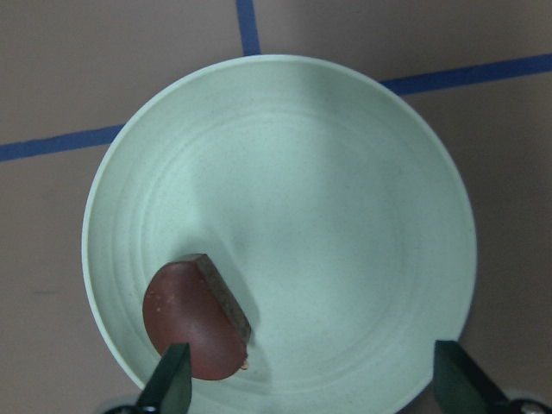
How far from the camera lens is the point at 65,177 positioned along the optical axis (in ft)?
0.763

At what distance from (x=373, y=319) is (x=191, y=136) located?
0.462 feet

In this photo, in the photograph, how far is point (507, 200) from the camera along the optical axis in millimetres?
218

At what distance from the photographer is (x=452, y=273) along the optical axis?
203mm

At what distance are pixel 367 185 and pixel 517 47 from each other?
4.34 inches

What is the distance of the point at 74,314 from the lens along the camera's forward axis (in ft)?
0.768

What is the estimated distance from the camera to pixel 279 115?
0.218m

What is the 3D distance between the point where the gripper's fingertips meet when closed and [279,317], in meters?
0.064

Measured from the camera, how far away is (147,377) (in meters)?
0.210

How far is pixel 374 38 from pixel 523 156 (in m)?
0.103

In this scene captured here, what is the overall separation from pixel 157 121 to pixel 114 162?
3.1 centimetres

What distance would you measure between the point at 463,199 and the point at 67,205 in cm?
21.6

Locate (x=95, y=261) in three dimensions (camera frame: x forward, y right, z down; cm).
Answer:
(20.9, -9.6, 2.8)

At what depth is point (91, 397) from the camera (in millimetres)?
234

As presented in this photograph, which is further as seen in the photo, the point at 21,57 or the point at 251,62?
the point at 21,57

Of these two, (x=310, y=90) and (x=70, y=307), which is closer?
(x=310, y=90)

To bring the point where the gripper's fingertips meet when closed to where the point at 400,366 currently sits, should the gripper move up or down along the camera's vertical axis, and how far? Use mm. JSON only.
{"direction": "down", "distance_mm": 25}

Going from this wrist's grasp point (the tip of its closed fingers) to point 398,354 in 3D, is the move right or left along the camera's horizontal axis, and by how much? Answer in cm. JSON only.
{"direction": "right", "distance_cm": 5.1}

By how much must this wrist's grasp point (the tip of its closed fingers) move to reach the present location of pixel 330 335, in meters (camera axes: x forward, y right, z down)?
(0.061, 0.017, 0.013)

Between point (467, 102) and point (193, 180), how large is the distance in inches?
6.17

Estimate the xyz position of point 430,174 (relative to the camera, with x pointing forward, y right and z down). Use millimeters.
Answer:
(203, 77, -17)

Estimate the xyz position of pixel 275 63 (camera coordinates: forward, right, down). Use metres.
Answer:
(0.200, -0.001, -0.073)

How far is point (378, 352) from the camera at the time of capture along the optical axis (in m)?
0.216

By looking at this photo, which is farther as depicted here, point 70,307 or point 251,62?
point 70,307

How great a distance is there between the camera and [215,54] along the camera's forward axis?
0.741ft
